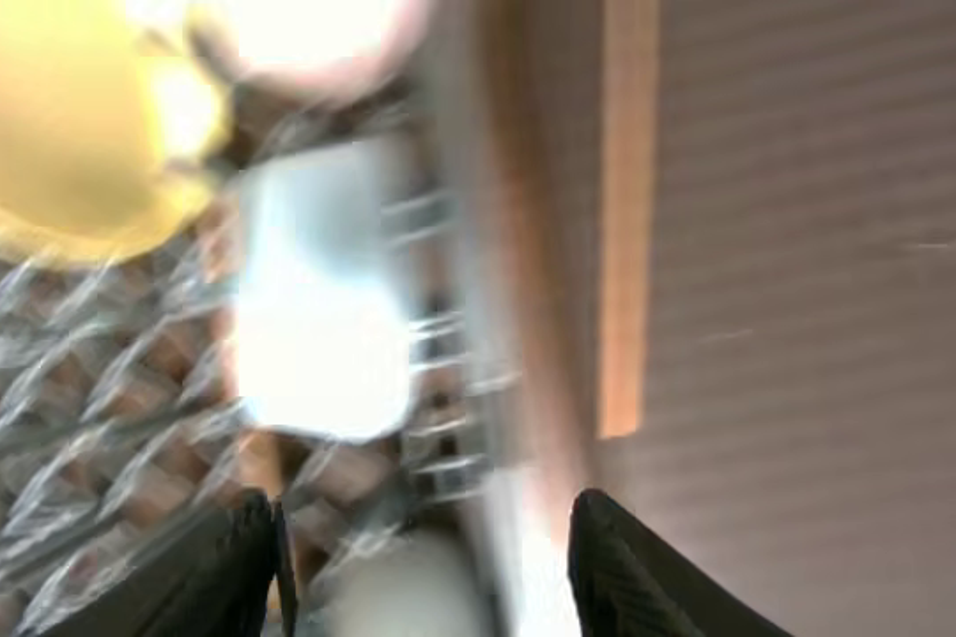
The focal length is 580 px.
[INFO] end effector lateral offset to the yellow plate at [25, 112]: Left: 6 in.
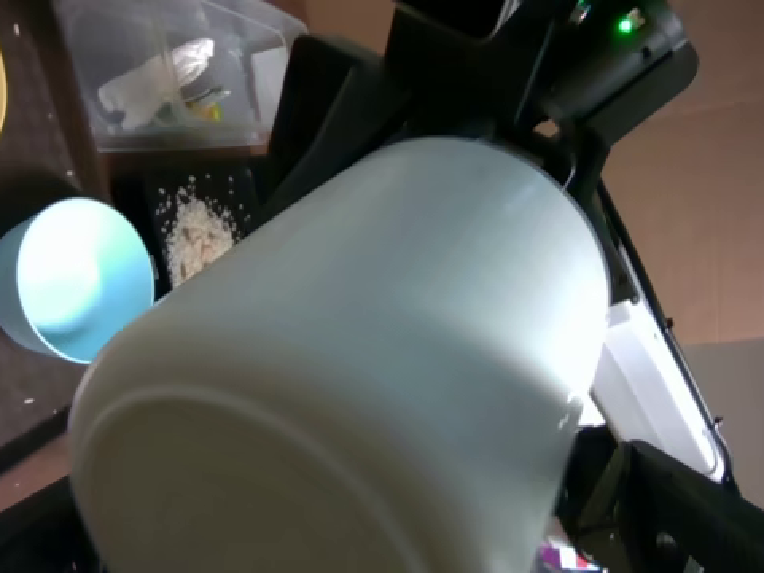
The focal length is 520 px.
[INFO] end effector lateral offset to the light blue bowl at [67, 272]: Left: 10 in.
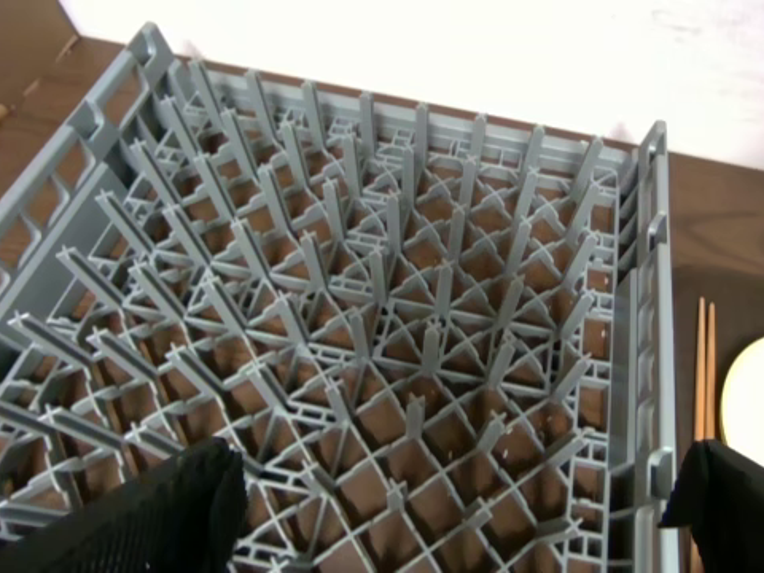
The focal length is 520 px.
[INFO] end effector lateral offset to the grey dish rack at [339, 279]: Left: 4 in.
